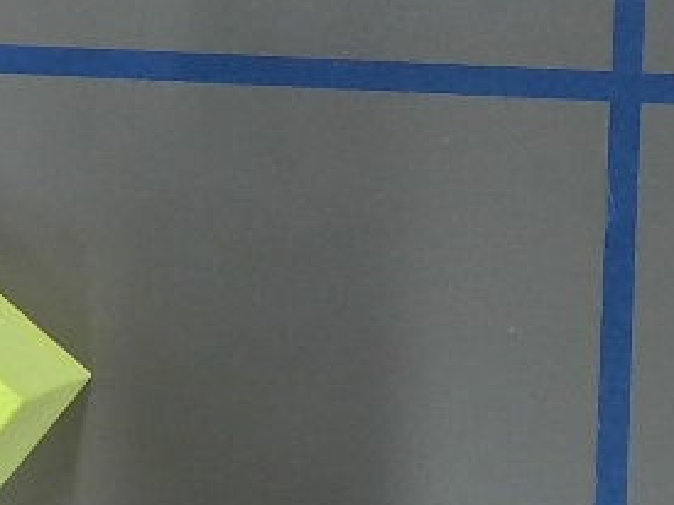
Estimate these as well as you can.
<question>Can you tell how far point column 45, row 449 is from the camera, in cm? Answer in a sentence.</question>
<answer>Along the camera's viewing axis, point column 45, row 449 is 38.6 centimetres out.</answer>
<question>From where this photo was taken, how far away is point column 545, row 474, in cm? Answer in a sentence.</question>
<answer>Relative to the camera, point column 545, row 474 sits at a depth of 37.2 centimetres.</answer>
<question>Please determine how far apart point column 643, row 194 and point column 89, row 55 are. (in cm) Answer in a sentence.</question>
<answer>The distance of point column 643, row 194 from point column 89, row 55 is about 19.1 centimetres.</answer>
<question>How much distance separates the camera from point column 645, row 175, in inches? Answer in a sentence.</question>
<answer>From the lens, point column 645, row 175 is about 14.5 inches away.</answer>
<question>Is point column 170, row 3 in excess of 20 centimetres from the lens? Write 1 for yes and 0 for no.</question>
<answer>1</answer>
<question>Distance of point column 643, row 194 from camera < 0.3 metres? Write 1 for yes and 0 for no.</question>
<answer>0</answer>
